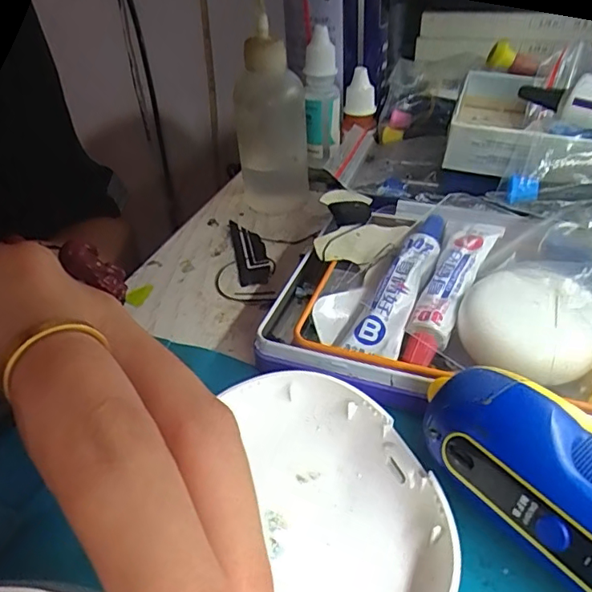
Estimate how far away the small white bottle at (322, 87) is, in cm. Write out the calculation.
Edges: (318, 23), (322, 165)
Actual size ~ 8.4 cm
Size in the image = sqrt((322 - 318)**2 + (165 - 23)**2) = 142 px
Focal length ~ 530 px
Distance = focal length * actual size / size in the image = 530 * 8.4 / 142 = 31.4 cm
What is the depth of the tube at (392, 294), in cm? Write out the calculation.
Edges: (443, 220), (362, 352)
Actual size ~ 6.1 cm
Size in the image = sqrt((443 - 362)**2 + (352 - 220)**2) = 155 px
Distance = focal length * actual size / size in the image = 530 * 6.1 / 155 = 20.9 cm
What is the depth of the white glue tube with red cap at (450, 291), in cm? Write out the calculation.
Edges: (482, 224), (411, 364)
Actual size ~ 6.0 cm
Size in the image = sqrt((482 - 411)**2 + (364 - 224)**2) = 157 px
Distance = focal length * actual size / size in the image = 530 * 6.0 / 157 = 20.3 cm
